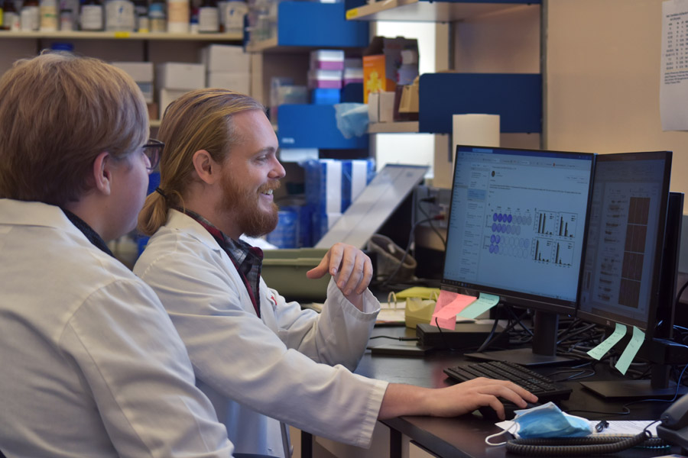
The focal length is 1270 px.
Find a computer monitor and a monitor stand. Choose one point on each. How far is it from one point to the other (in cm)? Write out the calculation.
Computer monitor: at (519, 234), depth ≈ 273.3 cm
Monitor stand: at (538, 347), depth ≈ 276.0 cm
Offset in the image plane ≈ 25.0 cm
Depth offset = 276.0 - 273.3 = 2.7 cm
Straight-line distance = sqrt(offset in the image plane^2 + depth offset^2) = sqrt(25.0^2 + 2.7^2) = 25.1 cm
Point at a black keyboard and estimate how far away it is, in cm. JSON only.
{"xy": [511, 375], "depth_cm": 251.0}
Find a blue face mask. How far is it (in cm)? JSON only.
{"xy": [550, 423], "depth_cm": 218.8}
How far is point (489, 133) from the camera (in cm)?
324.8
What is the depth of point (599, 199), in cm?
259.1
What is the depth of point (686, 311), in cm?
274.5
